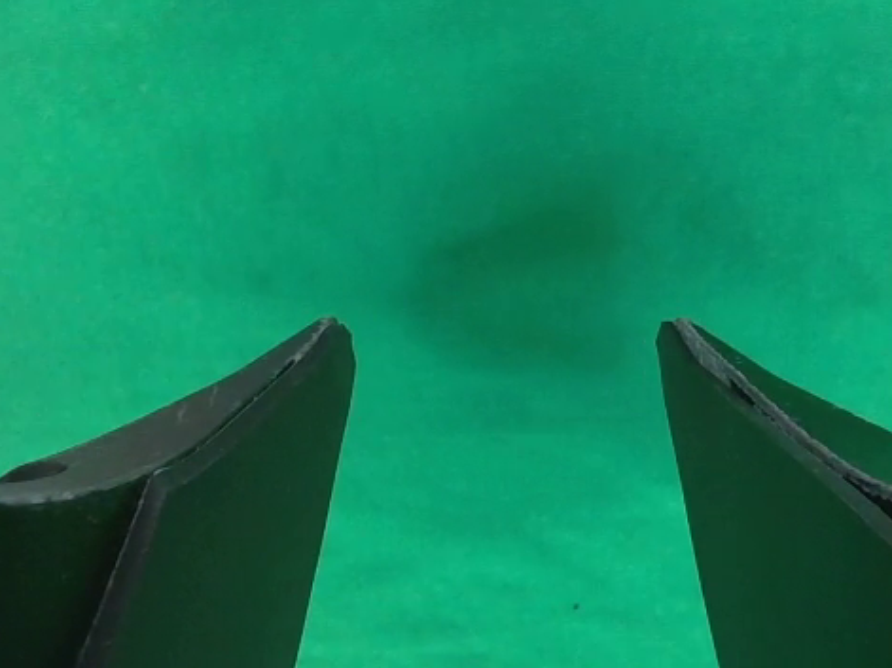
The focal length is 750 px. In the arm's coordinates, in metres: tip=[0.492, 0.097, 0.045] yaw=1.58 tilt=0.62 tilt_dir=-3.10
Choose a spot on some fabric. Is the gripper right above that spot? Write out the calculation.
Fabric: pixel (508, 87)
Going straight down, the gripper lands at: (507, 290)
Gap right in the image ≈ 0.000 m
Gap up in the image ≈ 0.048 m
Image right, in the arm's axes = (cos(yaw), sin(yaw)) = (cos(1.58), sin(1.58)) = (-0.009, 1.000)
Image up, in the arm's axes = (-sin(yaw), cos(yaw)) = (-1.000, -0.009)
Move = gap right × image right + gap up × image up = 0.000 × (-0.009, 1.000) + 0.048 × (-1.000, -0.009) = (-0.048, 0.000) m
Goal = tip + move = (0.492, 0.097) + (-0.048, 0.000) = (0.444, 0.097) m
Length of the move = √((-0.048)² + 0.000²) = 0.048 m
Lined up (within 0.02 m)? 0.048 ≥ 0.02, so no
